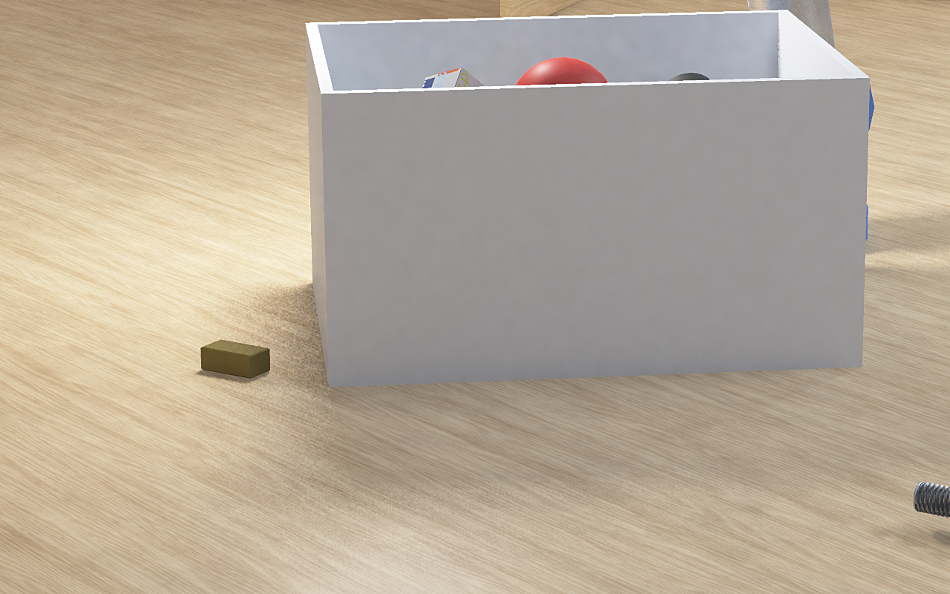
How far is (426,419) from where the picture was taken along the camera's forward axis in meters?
2.01

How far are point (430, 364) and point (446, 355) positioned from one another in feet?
0.04

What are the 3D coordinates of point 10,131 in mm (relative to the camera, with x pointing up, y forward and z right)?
(175, 2990, -489)

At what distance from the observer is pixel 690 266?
2.09 metres

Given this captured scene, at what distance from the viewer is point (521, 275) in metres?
2.08

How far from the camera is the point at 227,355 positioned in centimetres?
212.1

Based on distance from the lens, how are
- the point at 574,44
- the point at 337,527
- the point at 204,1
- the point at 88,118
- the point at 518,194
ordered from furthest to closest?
the point at 204,1
the point at 88,118
the point at 574,44
the point at 518,194
the point at 337,527

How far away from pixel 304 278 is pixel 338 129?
0.37m

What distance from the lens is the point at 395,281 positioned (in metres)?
2.08

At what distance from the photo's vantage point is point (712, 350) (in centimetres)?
211.3

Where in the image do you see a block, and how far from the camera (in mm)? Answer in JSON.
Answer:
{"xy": [235, 358], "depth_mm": 2118}

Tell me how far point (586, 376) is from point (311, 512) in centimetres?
34.7

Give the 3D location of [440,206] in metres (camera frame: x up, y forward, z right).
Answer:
(0.066, 2.064, -0.025)

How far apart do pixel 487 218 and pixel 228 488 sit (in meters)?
0.32

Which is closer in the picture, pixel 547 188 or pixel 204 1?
pixel 547 188

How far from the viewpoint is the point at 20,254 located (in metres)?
2.48

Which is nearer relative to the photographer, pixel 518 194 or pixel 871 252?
pixel 518 194

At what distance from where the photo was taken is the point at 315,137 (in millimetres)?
2176
